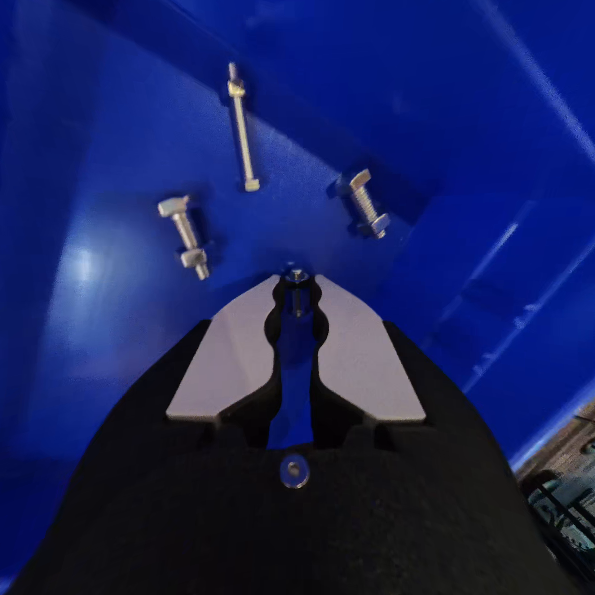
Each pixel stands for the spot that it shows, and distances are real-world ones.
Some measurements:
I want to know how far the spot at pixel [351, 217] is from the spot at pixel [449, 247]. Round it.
Best guess: 2 in.
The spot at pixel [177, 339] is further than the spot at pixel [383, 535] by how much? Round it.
Close to 4 in.
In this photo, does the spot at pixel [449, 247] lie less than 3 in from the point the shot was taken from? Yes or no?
No.
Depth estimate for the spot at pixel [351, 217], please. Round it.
Its depth is about 5 in.
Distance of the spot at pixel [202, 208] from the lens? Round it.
Roughly 5 in from the viewpoint.
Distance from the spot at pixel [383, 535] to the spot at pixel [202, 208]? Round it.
About 5 in apart.
